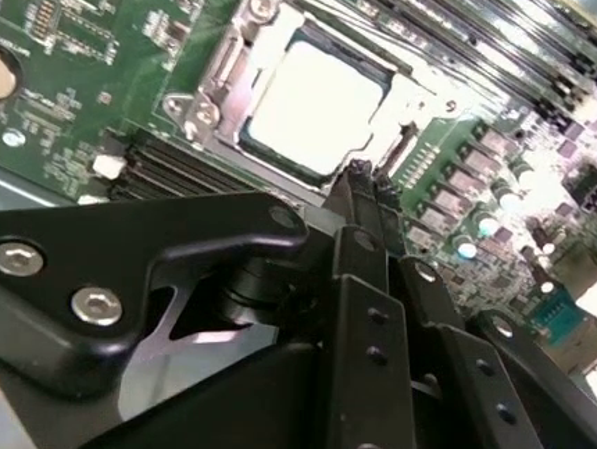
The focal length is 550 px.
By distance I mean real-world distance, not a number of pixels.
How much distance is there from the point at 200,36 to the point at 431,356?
157 millimetres

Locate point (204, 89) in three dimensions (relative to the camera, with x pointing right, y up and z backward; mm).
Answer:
(-35, 51, -213)

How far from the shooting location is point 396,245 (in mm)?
131

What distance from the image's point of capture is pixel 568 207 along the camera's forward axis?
0.239 meters

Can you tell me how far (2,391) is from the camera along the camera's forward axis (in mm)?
68

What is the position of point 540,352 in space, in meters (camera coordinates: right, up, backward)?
(0.050, -0.027, -0.112)

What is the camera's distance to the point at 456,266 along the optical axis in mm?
257

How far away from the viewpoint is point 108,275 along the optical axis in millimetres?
78

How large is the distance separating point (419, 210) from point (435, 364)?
151 millimetres

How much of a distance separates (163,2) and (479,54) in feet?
0.387

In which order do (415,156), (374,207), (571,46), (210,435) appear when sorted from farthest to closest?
1. (415,156)
2. (571,46)
3. (374,207)
4. (210,435)

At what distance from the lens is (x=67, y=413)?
69 mm

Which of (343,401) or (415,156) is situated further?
(415,156)

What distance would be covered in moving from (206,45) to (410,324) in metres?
0.146

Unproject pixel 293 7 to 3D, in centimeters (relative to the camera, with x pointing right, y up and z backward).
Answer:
(-0.2, 7.6, -19.7)

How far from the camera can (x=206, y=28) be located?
0.206 m

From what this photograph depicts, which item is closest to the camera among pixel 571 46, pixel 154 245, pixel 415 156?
pixel 154 245

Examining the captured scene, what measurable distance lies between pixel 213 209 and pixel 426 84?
136 millimetres

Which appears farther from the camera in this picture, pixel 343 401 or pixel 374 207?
pixel 374 207

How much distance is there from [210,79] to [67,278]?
0.490 feet

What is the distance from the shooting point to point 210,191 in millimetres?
238

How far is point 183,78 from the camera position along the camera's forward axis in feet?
0.709

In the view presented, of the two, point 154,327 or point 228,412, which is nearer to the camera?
point 228,412
